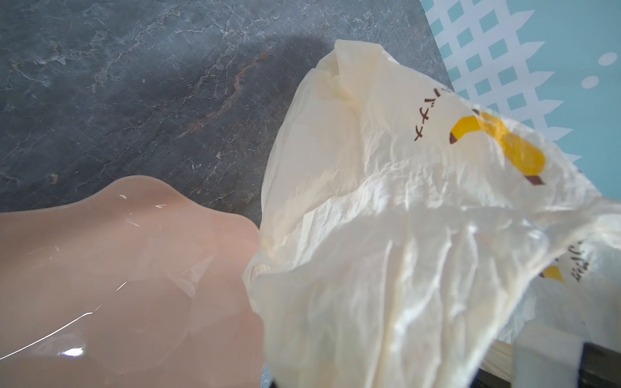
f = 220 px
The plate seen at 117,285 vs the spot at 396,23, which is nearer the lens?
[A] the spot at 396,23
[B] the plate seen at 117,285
B
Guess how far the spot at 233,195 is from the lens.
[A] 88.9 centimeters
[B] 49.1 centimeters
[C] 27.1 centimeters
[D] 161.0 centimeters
C
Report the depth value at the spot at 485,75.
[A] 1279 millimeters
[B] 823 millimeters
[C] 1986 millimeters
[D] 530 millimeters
D
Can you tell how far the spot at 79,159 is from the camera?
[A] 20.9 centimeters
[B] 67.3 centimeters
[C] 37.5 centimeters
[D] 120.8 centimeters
A
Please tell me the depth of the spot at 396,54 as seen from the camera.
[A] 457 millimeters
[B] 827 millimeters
A
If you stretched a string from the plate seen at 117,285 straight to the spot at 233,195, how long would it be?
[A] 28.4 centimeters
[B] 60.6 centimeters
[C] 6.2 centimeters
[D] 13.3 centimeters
D
